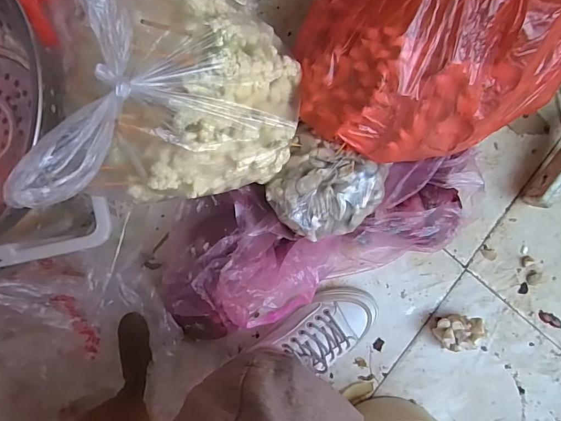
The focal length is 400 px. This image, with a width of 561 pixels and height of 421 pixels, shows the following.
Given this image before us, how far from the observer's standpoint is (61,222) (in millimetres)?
544

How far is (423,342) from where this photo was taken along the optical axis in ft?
2.028

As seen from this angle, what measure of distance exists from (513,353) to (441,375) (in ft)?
0.417

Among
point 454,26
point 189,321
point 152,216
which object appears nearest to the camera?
point 454,26

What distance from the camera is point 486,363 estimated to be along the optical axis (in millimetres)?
623

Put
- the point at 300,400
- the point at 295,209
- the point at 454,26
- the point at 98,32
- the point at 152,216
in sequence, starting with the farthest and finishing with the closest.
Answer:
the point at 152,216 → the point at 295,209 → the point at 454,26 → the point at 98,32 → the point at 300,400

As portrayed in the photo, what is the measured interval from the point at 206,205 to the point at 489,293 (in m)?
0.471

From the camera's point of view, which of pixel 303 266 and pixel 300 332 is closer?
pixel 303 266

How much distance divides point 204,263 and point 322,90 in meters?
0.260

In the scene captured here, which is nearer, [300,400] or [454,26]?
[300,400]

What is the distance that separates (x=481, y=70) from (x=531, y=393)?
52.6cm

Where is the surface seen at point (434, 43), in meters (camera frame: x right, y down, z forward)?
(0.155, -0.167, 0.392)

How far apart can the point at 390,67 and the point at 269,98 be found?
140 millimetres

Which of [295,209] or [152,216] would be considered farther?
[152,216]

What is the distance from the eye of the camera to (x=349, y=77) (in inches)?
17.20

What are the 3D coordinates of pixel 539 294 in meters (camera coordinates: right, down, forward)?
(0.426, 0.138, 0.639)

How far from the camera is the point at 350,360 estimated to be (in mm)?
612

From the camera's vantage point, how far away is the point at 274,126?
0.427 meters

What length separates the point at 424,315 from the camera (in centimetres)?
62.5

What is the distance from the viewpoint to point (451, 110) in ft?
1.441

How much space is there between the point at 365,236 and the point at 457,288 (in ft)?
0.689

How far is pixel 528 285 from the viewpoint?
2.094 ft

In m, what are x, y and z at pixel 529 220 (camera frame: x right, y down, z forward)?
(0.407, 0.016, 0.634)
